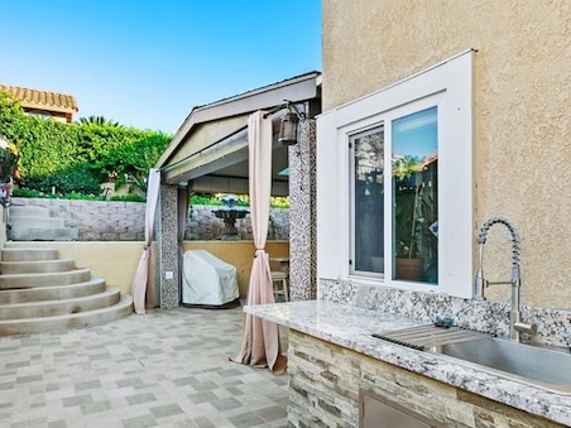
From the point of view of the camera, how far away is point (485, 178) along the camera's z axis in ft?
7.22

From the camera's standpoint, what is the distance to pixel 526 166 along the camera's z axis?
2.01m

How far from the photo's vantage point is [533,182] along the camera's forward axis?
1.97m

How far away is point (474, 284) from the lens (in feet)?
7.25

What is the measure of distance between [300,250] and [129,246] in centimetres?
617

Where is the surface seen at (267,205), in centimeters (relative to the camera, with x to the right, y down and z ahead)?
(-24, -11, 504)

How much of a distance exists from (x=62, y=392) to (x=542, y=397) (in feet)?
14.2

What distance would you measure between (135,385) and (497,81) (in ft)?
13.9

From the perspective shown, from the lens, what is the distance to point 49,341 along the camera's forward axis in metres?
5.91

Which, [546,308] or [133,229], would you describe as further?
[133,229]

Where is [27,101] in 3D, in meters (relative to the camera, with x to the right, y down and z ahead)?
(-11.81, -5.11, 17.70)

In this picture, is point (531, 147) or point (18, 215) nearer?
point (531, 147)

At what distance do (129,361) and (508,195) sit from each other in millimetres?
4735

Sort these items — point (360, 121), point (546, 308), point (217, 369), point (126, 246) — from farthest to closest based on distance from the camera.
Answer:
point (126, 246)
point (217, 369)
point (360, 121)
point (546, 308)

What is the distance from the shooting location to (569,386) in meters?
1.30

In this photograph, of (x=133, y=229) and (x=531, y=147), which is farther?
(x=133, y=229)

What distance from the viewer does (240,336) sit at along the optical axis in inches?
247

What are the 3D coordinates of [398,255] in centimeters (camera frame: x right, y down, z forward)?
(82, 31, 281)

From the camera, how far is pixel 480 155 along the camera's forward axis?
2.23 metres

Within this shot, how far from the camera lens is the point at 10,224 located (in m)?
9.30

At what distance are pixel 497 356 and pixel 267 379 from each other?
2877mm

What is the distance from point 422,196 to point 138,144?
40.5ft

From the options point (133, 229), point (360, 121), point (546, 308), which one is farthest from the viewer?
point (133, 229)
